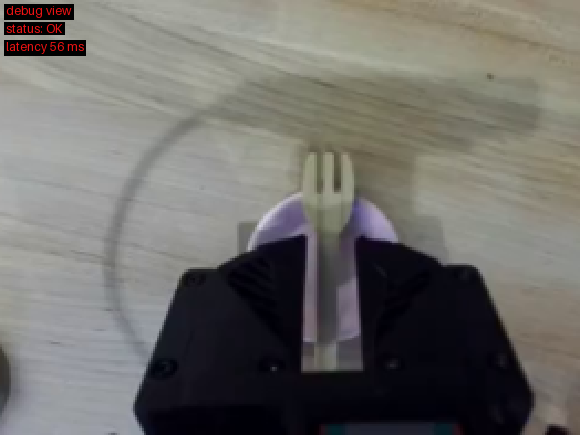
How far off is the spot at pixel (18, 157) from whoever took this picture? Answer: 0.229 m
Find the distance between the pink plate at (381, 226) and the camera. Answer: 0.222 m
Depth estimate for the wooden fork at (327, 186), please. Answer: 0.219 m
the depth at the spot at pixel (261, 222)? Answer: 0.222 m
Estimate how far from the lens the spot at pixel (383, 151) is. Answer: 0.228 m
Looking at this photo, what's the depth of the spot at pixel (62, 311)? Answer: 0.237 m
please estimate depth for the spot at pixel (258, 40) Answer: 0.223 m
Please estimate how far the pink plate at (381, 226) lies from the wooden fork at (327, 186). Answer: 0.034 m
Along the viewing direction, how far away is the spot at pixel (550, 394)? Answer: 0.242 m
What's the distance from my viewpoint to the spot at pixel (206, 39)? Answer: 0.223 m
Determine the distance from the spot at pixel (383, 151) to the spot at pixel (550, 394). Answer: 0.169 m
